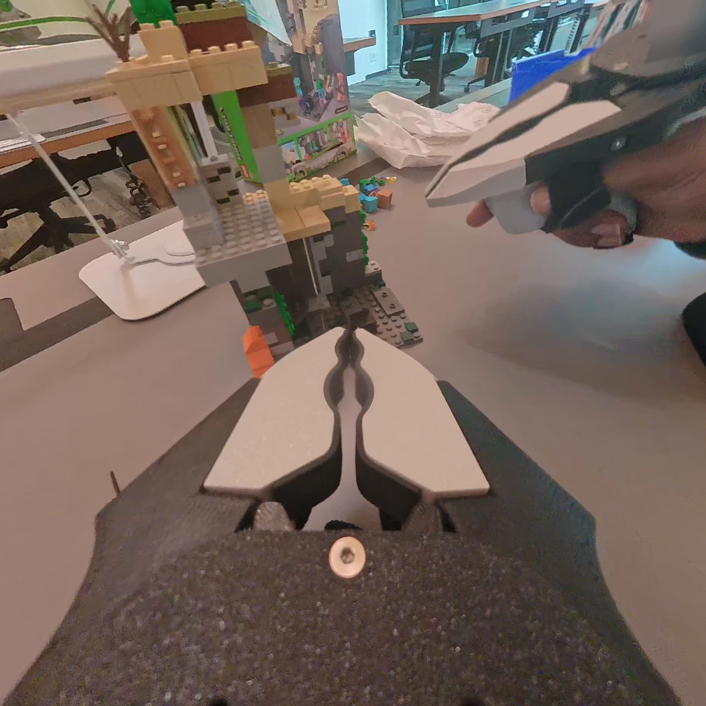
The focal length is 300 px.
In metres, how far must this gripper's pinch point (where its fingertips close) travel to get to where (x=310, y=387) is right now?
0.057

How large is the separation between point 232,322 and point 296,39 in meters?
0.410

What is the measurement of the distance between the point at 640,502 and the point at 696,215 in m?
0.163

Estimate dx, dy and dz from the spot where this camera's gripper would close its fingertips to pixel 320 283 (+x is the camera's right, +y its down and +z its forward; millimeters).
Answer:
(-27, -52, 119)

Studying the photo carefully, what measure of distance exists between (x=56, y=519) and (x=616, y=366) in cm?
36.2

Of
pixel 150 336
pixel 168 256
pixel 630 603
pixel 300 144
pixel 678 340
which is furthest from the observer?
pixel 300 144

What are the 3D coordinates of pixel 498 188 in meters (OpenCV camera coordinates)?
(0.081, -0.092, 0.165)

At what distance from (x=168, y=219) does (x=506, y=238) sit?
1.469 feet

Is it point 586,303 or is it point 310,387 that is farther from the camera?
point 586,303

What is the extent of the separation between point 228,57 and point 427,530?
202mm

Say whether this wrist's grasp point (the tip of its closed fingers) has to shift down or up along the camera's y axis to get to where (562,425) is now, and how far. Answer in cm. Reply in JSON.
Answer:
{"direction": "down", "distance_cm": 5.3}

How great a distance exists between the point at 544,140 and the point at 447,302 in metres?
0.128

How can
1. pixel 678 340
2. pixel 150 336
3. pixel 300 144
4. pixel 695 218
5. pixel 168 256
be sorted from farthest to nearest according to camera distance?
1. pixel 300 144
2. pixel 168 256
3. pixel 150 336
4. pixel 678 340
5. pixel 695 218

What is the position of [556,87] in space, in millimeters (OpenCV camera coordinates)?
(117, -152, 170)

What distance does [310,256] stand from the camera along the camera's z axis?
0.790 ft

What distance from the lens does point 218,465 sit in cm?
6.7

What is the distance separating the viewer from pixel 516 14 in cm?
255.8

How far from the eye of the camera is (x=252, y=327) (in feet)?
0.678

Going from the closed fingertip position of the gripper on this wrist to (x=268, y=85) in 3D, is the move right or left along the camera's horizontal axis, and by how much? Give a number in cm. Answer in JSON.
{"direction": "left", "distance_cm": 4.4}

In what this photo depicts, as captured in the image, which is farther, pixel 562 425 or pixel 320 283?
pixel 320 283

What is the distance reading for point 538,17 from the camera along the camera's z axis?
2787 millimetres

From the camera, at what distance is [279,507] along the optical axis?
2.32 inches

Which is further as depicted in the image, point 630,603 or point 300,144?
point 300,144

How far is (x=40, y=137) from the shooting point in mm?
1046

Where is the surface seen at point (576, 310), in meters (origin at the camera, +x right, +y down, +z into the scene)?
(0.180, -0.034, 0.239)

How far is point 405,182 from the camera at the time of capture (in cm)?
43.5

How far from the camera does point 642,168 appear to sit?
157 mm
